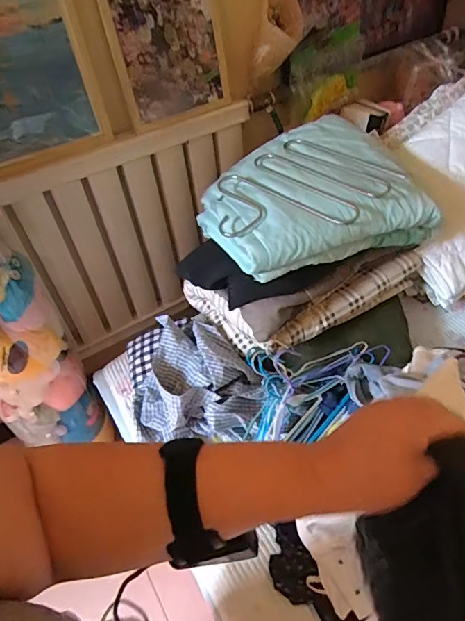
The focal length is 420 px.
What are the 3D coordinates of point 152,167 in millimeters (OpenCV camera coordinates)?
(-223, -396, 1175)

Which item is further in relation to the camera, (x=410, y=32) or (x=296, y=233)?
(x=410, y=32)

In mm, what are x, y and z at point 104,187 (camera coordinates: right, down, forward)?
(-352, -336, 1162)

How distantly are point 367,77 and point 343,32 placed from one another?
12.46 inches

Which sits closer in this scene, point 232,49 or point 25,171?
point 25,171

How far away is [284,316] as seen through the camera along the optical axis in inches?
35.02

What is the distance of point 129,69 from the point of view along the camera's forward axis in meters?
1.037

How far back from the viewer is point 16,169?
39.35 inches

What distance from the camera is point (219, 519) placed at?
284mm

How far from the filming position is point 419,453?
0.894 feet

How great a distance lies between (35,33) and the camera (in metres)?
0.887

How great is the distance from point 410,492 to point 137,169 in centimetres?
108.0

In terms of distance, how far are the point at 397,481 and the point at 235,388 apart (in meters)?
0.666

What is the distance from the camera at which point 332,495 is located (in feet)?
0.902

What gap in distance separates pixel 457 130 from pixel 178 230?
0.835 metres

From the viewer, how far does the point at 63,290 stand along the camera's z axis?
1.254 m

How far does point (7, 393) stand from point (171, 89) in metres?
0.867

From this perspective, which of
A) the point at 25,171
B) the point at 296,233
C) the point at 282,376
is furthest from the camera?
the point at 25,171

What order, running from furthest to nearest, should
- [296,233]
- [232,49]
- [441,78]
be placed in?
1. [441,78]
2. [232,49]
3. [296,233]

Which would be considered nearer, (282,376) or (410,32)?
(282,376)

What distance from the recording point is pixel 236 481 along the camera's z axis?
0.949 feet

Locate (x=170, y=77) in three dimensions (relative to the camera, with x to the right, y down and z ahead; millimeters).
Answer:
(-159, -595, 1081)

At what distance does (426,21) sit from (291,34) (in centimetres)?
71.0
